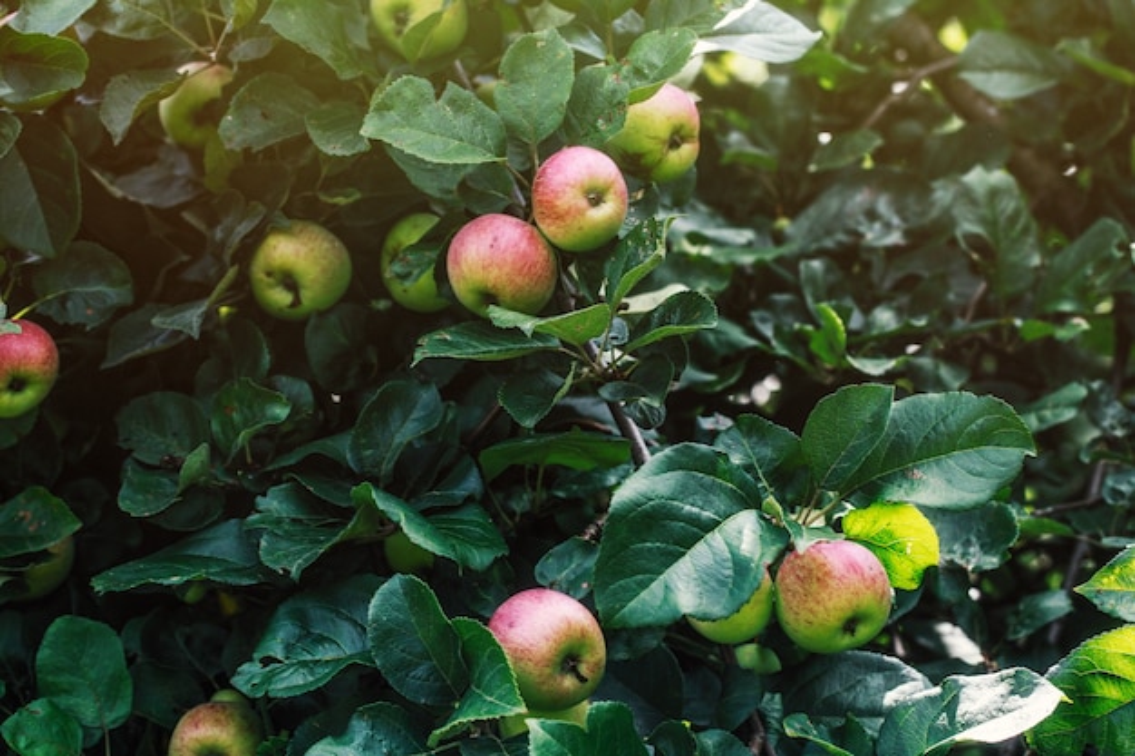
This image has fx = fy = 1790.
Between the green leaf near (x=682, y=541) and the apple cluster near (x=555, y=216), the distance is twenty-one centimetres.
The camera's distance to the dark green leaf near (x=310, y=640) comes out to one hundred four centimetres.
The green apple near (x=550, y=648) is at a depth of ninety-eight centimetres.
